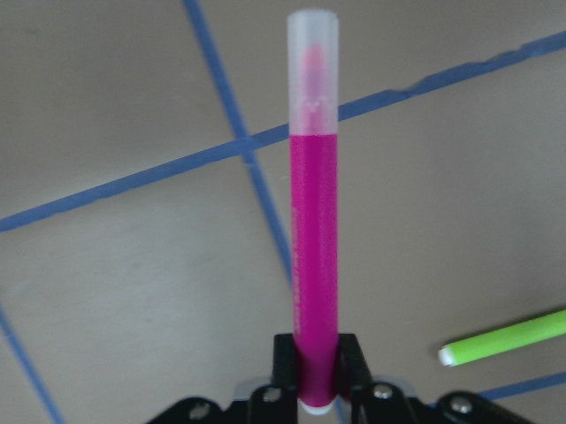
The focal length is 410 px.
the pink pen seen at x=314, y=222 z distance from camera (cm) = 13
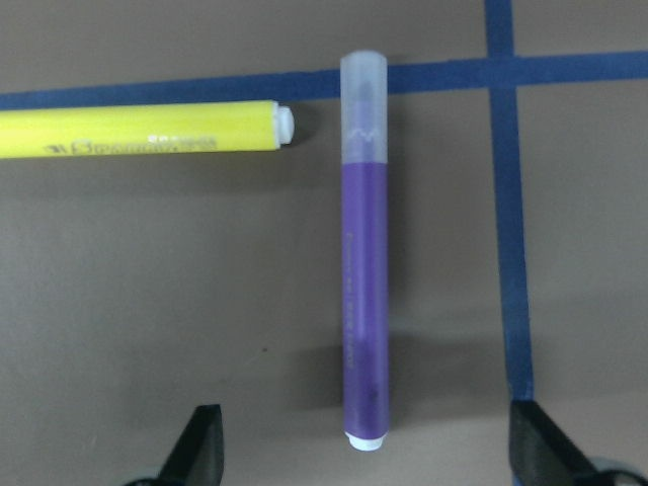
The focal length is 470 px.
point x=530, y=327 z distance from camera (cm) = 17
